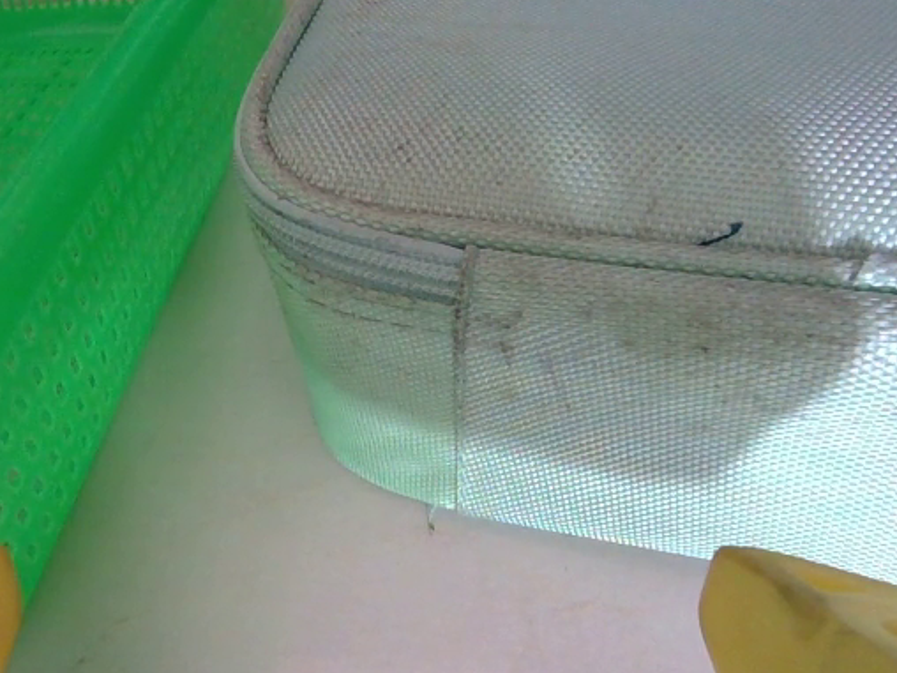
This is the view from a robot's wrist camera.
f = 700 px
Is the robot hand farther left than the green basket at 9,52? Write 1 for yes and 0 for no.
0
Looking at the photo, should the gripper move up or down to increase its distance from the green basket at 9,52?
Down.
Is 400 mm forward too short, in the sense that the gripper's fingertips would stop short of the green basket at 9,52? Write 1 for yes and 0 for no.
0
